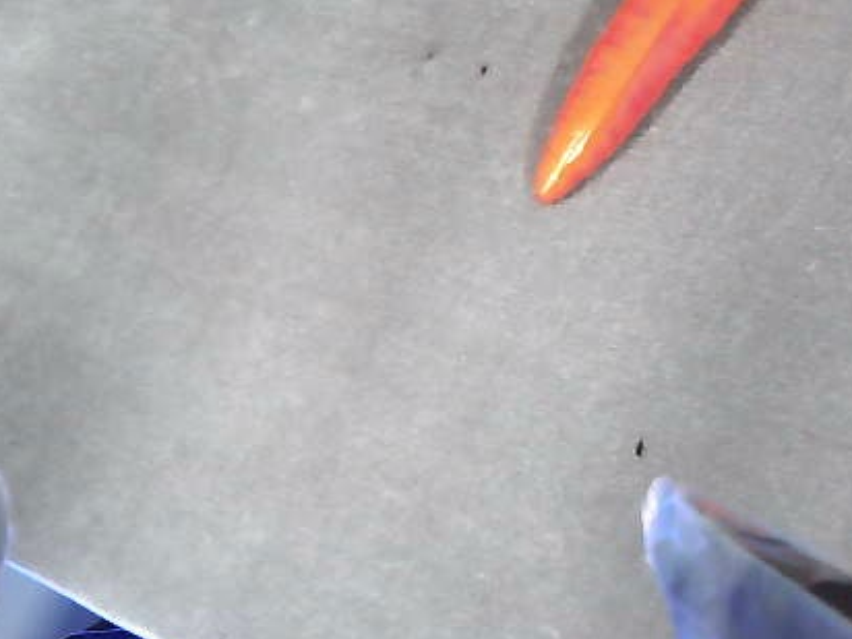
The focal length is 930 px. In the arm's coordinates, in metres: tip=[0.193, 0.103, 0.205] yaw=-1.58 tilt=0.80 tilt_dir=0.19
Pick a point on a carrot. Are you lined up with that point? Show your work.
Carrot: at (668, 9)
Where the gripper would land if lowered straight down: (446, 635)
Offset right in the image ≈ 0.092 m
Offset up in the image ≈ 0.213 m
Image right, in the arm's axes = (cos(yaw), sin(yaw)) = (cos(-1.58), sin(-1.58)) = (-0.009, -1.000)
Image up, in the arm's axes = (-sin(yaw), cos(yaw)) = (1.000, -0.009)
Move = offset right * image right + offset up * image up = 0.092 * (-0.009, -1.000) + 0.213 * (1.000, -0.009) = (0.212, -0.094) m
New position = tip + move = (0.193, 0.103) + (0.212, -0.094) = (0.405, 0.009) m
Length of the move = sqrt(0.212^2 + (-0.094)^2) = 0.232 m
Lined up (within 0.02 m)? 0.232 >= 0.02, so no
